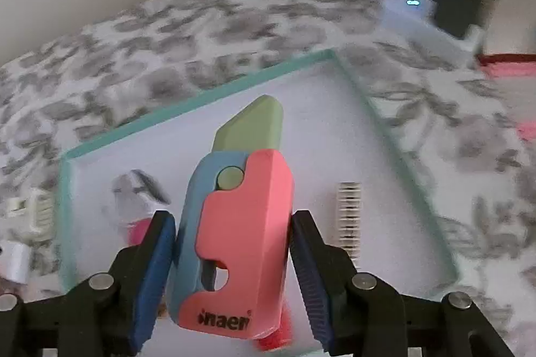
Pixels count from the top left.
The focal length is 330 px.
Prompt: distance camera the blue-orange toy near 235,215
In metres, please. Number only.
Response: 0.110

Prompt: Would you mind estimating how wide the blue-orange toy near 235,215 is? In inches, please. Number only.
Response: 1.5

